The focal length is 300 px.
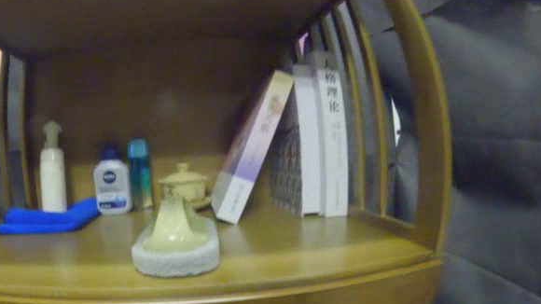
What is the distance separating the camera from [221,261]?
9.33 inches

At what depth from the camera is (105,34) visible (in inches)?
17.16

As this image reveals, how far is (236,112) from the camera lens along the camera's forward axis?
558 mm

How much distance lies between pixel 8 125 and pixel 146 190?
0.301 meters

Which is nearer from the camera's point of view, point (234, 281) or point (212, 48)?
point (234, 281)

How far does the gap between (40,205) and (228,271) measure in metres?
0.455

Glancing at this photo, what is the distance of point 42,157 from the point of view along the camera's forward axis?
0.412 metres

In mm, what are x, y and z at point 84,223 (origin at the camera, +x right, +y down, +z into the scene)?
(-271, 113, 367)

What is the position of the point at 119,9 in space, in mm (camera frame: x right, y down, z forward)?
(-200, -262, 363)

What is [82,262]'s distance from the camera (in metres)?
0.217

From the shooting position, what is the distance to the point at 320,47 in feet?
1.531

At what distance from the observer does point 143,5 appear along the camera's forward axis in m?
0.367

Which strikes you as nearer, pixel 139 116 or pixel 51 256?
pixel 51 256

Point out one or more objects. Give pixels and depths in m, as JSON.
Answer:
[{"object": "blue cap", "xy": [110, 154], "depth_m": 0.457}, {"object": "countertop", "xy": [298, 251], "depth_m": 0.264}]

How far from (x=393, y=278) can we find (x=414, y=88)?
8.16 inches

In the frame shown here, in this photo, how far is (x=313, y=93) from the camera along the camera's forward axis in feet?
1.392

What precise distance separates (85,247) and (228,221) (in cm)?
19.0
